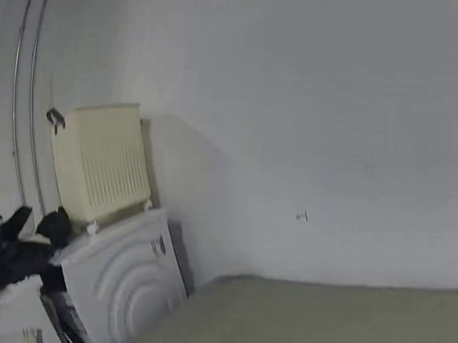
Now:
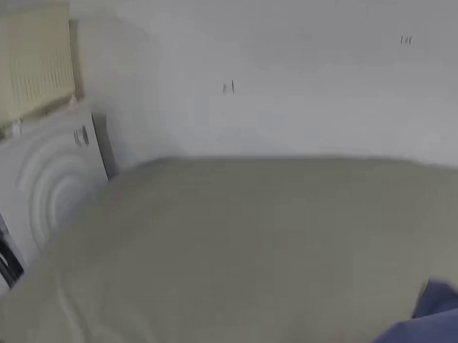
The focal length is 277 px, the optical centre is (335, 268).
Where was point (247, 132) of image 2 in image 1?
[319, 259]
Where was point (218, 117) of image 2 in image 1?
[292, 242]
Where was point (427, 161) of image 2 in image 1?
out of view
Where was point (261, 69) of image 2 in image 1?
[333, 200]
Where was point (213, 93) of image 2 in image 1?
[287, 219]
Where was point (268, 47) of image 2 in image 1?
[338, 177]
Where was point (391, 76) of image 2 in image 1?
[457, 207]
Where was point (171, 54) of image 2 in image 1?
[245, 175]
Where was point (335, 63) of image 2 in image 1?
[404, 195]
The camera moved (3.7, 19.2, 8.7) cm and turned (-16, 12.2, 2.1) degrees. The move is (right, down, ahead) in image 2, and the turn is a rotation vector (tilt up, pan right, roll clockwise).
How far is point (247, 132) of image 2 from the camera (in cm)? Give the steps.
Same point in image 1: (319, 259)
Lens distortion: too large to triangulate
Depth ≈ 97.0 cm
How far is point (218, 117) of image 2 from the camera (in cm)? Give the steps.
Same point in image 1: (292, 242)
Lens distortion: too large to triangulate
Depth ≈ 92.0 cm
